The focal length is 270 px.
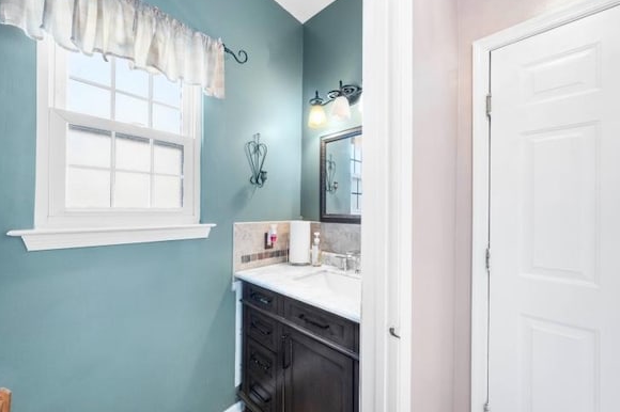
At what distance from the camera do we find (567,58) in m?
1.01

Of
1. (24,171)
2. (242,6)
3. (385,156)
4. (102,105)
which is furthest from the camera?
(242,6)

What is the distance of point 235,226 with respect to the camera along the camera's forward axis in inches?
70.9

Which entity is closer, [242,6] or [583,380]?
[583,380]

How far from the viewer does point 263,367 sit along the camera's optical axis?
1.58 meters

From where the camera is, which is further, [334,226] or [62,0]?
[334,226]

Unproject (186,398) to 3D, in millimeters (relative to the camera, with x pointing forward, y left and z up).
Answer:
(1548, 700, -1104)

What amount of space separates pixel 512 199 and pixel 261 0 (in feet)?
6.73

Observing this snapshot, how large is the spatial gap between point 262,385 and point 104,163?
1.47 metres

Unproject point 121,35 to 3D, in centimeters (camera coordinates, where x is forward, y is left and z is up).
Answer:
(129, 86, 78)

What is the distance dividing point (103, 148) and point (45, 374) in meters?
1.00

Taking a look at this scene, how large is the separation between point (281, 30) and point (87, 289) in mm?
2072

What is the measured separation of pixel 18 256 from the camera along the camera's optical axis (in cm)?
111

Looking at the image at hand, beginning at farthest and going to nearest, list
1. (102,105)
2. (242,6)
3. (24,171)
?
(242,6) > (102,105) > (24,171)

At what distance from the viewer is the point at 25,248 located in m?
1.12

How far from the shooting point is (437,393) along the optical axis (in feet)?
3.66

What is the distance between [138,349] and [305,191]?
56.5 inches

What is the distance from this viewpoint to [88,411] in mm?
1253

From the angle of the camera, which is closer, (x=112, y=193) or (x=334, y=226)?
(x=112, y=193)

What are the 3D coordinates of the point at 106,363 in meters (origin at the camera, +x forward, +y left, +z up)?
(1.31, 0.96, -0.75)

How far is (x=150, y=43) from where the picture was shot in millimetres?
1386

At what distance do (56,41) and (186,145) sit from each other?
641 mm

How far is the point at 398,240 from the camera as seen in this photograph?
86cm
